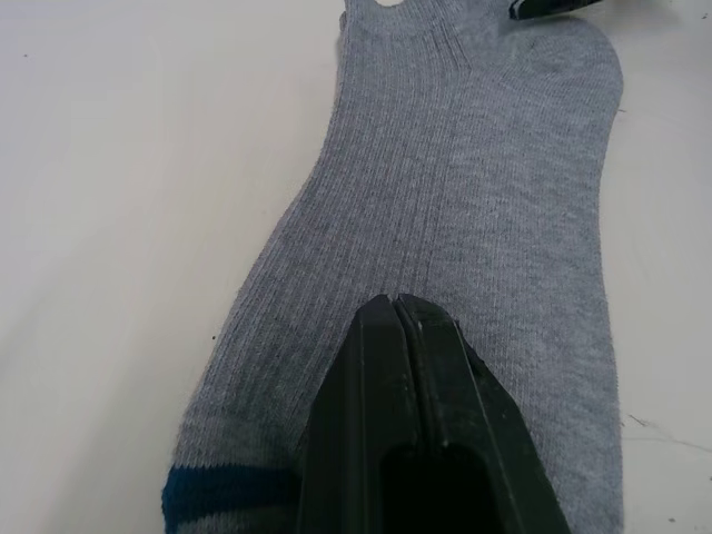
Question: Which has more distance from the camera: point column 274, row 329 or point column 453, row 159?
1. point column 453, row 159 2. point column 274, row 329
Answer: 1. point column 453, row 159

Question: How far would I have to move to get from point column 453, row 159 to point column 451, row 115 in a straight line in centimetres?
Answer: 1.8 cm

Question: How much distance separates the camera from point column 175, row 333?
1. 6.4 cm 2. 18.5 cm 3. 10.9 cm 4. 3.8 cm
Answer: 3. 10.9 cm

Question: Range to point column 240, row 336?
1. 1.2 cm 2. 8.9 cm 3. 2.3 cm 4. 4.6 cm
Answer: 2. 8.9 cm

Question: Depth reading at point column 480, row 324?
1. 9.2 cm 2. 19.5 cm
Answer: 1. 9.2 cm

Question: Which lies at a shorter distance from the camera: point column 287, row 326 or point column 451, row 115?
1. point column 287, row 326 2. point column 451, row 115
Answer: 1. point column 287, row 326

